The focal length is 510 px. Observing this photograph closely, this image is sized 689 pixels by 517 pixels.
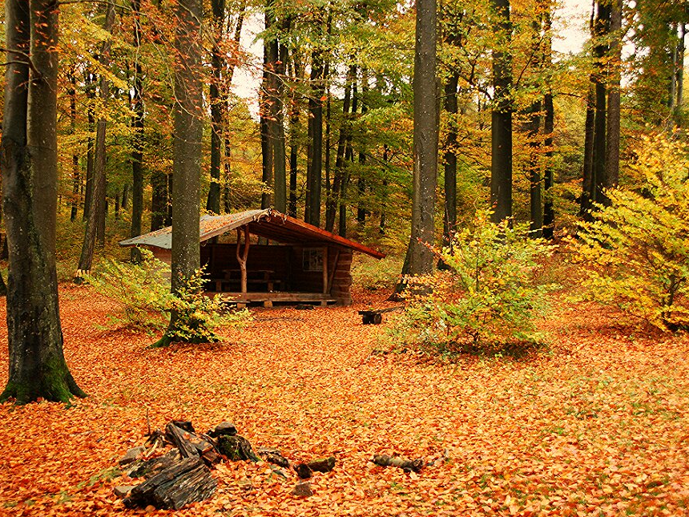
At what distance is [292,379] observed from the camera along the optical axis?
7639mm

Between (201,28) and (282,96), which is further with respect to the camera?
(282,96)

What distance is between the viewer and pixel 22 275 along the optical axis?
5.62 metres

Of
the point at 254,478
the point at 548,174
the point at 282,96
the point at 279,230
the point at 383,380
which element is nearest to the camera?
the point at 254,478

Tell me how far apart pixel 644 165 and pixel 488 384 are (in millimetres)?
4792

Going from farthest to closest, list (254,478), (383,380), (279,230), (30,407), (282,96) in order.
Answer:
(279,230), (282,96), (383,380), (30,407), (254,478)

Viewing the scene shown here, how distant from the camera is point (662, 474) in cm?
399

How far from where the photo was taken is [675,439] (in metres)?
4.58

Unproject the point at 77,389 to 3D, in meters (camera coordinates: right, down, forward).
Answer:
(-3.48, 1.70, 6.18)

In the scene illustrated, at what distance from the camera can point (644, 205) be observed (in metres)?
8.69

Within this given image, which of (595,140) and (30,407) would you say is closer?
(30,407)

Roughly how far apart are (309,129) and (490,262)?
15.4m

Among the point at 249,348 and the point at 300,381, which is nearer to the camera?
the point at 300,381

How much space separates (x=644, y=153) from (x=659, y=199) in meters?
0.89

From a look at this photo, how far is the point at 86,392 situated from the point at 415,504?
4.81 metres

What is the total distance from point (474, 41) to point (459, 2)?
173 cm

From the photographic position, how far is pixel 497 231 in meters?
8.23

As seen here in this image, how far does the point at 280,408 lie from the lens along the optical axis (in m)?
6.31

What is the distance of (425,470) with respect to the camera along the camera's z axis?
181 inches

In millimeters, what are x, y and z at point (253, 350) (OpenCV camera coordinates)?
(-1793, 1807, 9703)

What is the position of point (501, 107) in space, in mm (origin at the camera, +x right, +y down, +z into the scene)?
(3954, -3848, 13770)

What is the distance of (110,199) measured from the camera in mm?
30228

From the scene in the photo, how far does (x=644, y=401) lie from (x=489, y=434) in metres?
1.69
